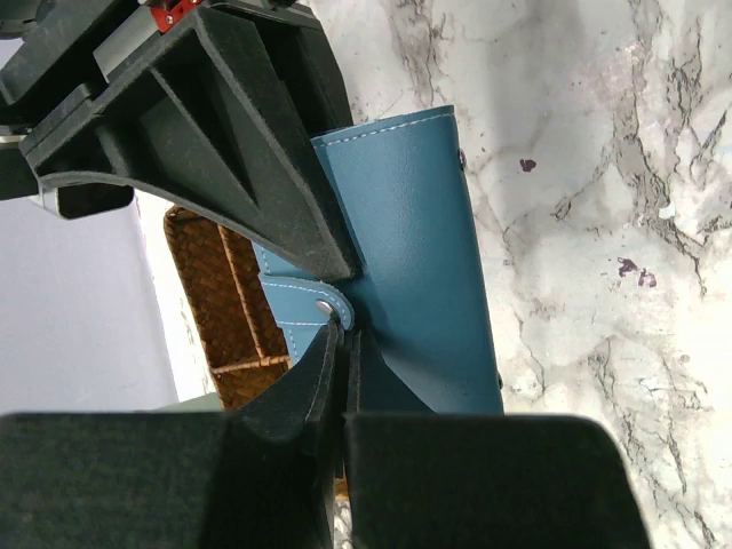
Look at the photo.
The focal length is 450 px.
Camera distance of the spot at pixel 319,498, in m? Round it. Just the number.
0.08

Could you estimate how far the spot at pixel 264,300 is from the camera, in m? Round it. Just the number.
0.36

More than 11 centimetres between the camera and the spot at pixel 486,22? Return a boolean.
true

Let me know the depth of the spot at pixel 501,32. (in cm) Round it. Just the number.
26

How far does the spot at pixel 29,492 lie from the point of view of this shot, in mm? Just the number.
30

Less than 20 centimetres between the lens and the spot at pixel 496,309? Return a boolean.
false

